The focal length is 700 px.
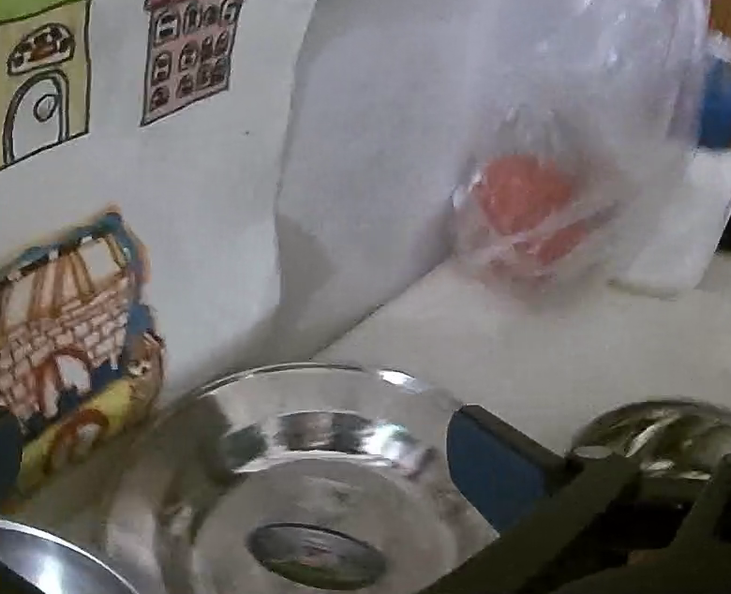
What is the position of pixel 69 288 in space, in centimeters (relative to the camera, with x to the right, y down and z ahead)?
(-8.7, -0.2, 19.6)

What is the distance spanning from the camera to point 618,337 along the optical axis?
38.8cm

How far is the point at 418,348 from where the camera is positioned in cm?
35.4

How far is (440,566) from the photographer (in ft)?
0.835

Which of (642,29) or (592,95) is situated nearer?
(642,29)

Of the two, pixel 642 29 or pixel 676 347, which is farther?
pixel 676 347

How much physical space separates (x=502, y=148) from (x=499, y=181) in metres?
0.018

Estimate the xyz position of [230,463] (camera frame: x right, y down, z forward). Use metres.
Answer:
(-0.051, 0.066, 0.266)

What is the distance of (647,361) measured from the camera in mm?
376

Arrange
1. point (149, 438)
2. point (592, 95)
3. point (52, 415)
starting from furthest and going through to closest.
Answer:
point (592, 95) > point (149, 438) > point (52, 415)

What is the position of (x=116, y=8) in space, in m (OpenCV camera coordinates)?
(-0.062, -0.074, 0.161)

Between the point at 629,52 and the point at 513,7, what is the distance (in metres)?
0.079

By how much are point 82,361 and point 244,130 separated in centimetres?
9.4

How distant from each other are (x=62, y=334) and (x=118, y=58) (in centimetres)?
8.7

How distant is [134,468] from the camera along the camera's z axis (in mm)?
238

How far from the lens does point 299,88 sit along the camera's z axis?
245mm

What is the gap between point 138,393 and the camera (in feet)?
0.778

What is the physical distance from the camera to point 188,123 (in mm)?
206

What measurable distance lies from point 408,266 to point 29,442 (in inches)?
9.20

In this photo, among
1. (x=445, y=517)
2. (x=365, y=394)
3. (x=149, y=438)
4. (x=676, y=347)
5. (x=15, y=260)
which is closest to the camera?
(x=15, y=260)

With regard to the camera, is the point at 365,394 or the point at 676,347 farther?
the point at 676,347

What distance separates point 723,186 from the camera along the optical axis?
1.255 ft

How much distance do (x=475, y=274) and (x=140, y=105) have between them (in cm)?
25.4
